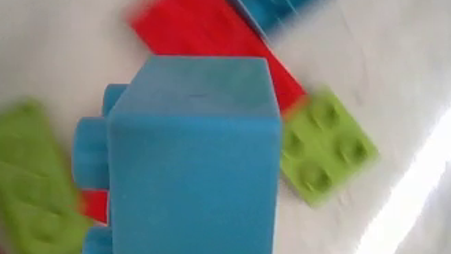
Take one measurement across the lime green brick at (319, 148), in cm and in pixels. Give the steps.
True span: about 3.1 cm
Opposite edges: (291, 112), (345, 180)
Apparent span = sqrt((345 - 291)^2 + (180 - 112)^2) = 87 px
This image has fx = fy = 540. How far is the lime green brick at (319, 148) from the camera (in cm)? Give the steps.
Depth = focal length * true span / apparent span = 540 * 3.1 / 87 = 19.2 cm
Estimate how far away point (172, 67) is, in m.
0.079
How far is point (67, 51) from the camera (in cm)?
21.2
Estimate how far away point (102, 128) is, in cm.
6.6
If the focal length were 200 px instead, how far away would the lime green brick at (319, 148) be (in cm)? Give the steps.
Depth = focal length * true span / apparent span = 200 * 3.1 / 87 = 7.1 cm
